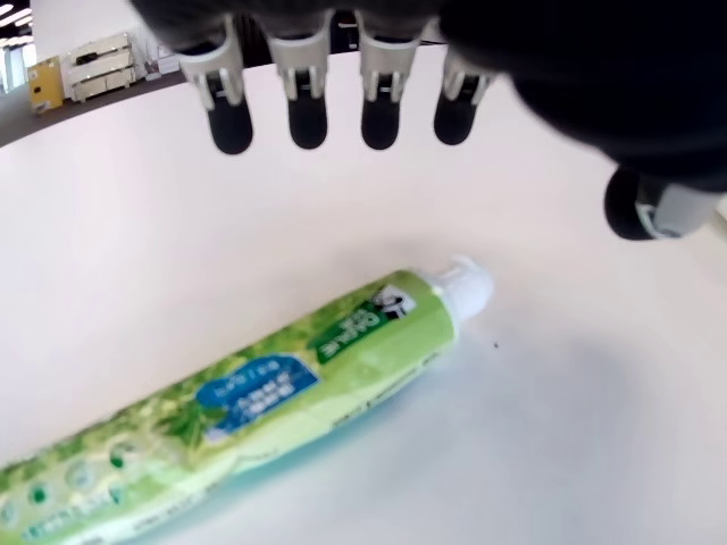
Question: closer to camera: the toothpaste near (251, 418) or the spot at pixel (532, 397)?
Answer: The toothpaste near (251, 418), it seems.

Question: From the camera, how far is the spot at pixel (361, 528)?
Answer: About 9.5 centimetres.

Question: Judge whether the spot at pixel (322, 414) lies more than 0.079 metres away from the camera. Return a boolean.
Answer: True

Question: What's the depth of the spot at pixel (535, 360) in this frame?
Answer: I'd estimate 13.3 centimetres.

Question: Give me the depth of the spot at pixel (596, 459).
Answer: Around 10.4 centimetres.

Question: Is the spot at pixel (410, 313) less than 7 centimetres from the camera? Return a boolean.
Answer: False

